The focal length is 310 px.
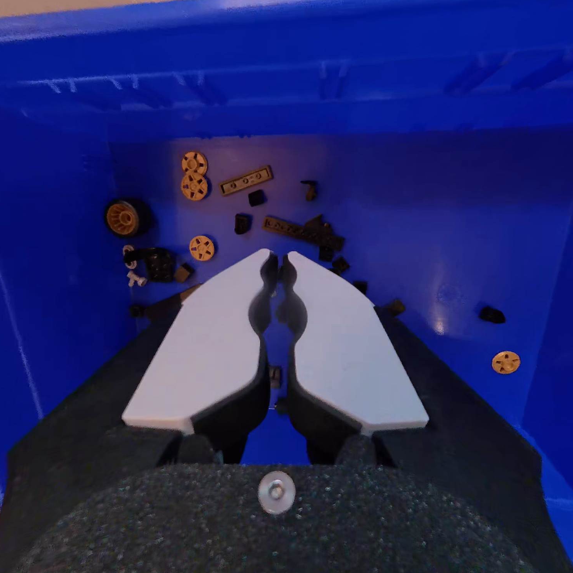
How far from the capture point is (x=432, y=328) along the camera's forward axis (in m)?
0.195

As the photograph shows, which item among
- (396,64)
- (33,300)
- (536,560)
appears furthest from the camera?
(33,300)

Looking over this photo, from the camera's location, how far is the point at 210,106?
126 millimetres

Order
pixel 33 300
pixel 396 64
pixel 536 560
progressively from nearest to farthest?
pixel 536 560 → pixel 396 64 → pixel 33 300

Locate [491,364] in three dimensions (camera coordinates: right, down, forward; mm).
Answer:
(128, 49, 198)

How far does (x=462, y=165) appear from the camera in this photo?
0.542ft

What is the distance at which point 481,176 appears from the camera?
0.545ft

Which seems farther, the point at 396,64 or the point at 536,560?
the point at 396,64

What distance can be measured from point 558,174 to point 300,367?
0.180m

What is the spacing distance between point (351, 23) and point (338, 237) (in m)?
0.111

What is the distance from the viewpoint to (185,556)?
0.043 metres

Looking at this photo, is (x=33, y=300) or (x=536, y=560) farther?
(x=33, y=300)

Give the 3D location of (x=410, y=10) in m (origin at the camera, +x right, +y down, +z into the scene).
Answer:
(0.029, -0.065, 0.071)

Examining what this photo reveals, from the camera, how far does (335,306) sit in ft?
0.312

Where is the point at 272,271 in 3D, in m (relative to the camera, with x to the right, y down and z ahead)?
(-0.006, -0.006, 0.121)

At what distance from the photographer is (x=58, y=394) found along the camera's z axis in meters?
0.162

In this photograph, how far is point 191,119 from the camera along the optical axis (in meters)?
0.143

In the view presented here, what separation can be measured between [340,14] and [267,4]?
17 millimetres

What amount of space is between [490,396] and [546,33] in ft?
0.641

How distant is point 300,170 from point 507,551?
0.167 metres

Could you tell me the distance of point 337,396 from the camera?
0.069 metres

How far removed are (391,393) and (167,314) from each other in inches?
2.49
